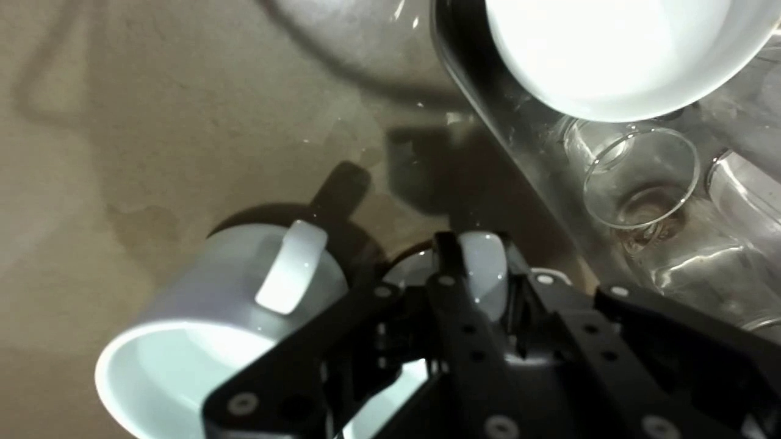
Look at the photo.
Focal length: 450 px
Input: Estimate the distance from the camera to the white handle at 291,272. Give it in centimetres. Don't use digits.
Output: Sixteen centimetres.
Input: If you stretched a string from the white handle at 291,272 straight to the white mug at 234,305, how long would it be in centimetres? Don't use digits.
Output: Two centimetres.
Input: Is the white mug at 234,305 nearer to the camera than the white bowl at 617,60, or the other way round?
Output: The white mug.
